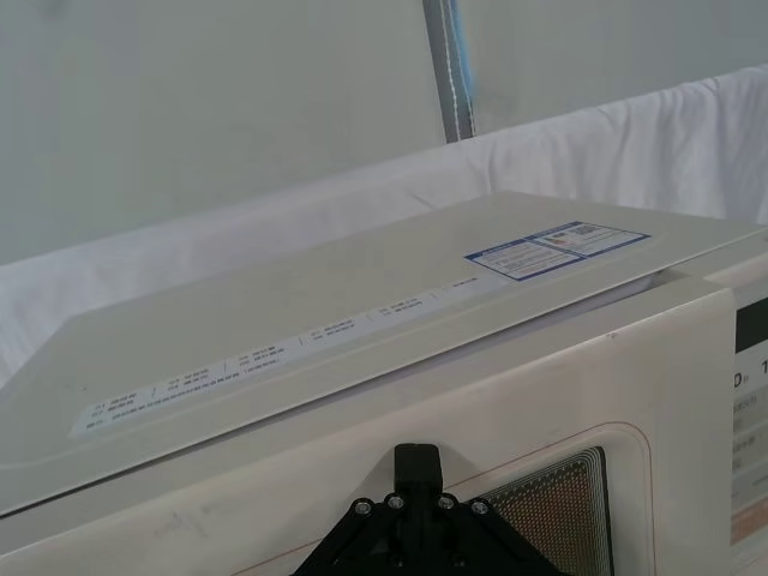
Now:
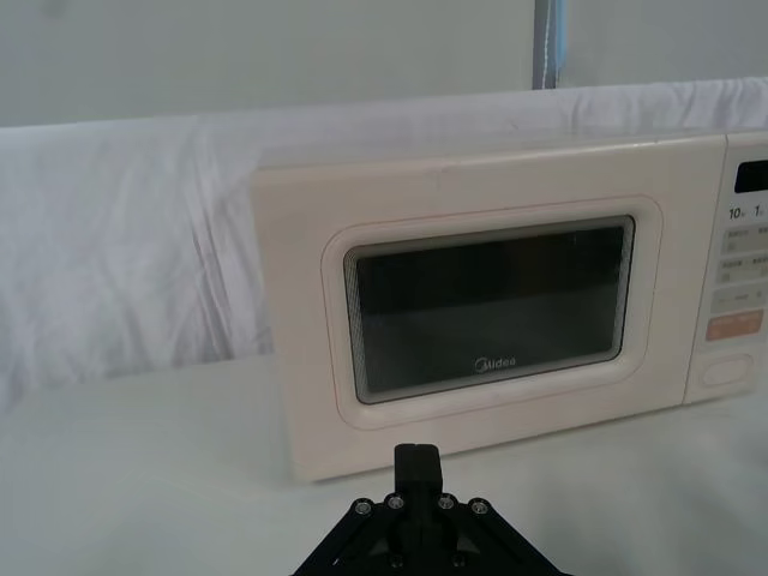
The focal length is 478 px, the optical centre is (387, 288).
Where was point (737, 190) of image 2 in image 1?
[738, 349]
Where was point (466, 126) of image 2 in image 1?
[356, 213]
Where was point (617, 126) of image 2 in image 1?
[546, 173]
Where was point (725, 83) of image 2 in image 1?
[662, 95]
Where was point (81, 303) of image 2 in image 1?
out of view
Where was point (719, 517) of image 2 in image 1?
out of view
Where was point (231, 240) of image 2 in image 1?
hidden
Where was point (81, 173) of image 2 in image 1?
out of view
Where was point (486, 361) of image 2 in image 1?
out of view
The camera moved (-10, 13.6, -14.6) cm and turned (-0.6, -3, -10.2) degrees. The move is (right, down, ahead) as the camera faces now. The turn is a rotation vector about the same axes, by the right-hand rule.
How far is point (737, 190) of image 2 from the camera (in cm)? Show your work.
In image 1: (738, 349)
Lens distortion: small
Without the rotation = (738, 349) rotated by (0.6, 3, 10.2) degrees = (760, 412)
Shift in y = 412 - 190 = 222 px
Pixels from centre = 412 - 288 = 124 px
Depth = (focal length * move down - pixels from centre * move ahead) / shift = (478 * 13.6 - 124 * (-14.6)) / 222 = (6500.8 - (-1810.4)) / 222 = 8311.2 / 222 = 37.4 cm
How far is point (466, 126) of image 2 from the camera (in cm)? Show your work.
In image 1: (356, 213)
Lens distortion: small
Without the rotation = (356, 213) rotated by (0.6, 3, 10.2) degrees = (395, 206)
Shift in y = 206 - 126 = 80 px
Pixels from centre = 206 - 288 = -82 px
Depth = (focal length * move down - pixels from centre * move ahead) / shift = (478 * 13.6 - (-82) * (-14.6)) / 80 = (6500.8 - 1197.2) / 80 = 5303.6 / 80 = 66.3 cm
